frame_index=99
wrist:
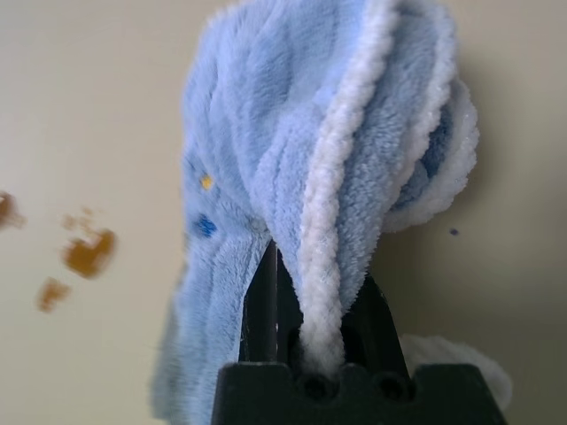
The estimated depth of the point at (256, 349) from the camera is 8 cm.
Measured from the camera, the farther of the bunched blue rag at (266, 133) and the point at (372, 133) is the bunched blue rag at (266, 133).
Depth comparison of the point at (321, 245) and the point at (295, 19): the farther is the point at (295, 19).
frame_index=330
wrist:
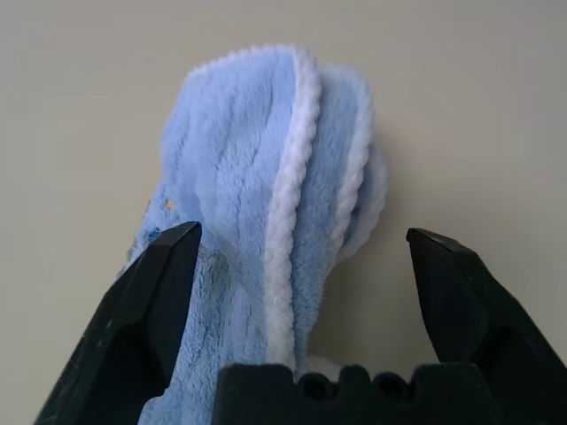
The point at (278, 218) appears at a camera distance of 11 cm.
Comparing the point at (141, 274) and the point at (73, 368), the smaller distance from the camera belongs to the point at (73, 368).
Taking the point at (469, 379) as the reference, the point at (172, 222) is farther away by 8 cm.
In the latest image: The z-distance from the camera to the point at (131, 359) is 7 cm.
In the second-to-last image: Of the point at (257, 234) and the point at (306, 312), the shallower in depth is the point at (306, 312).
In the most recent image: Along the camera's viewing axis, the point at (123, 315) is 7 cm out.
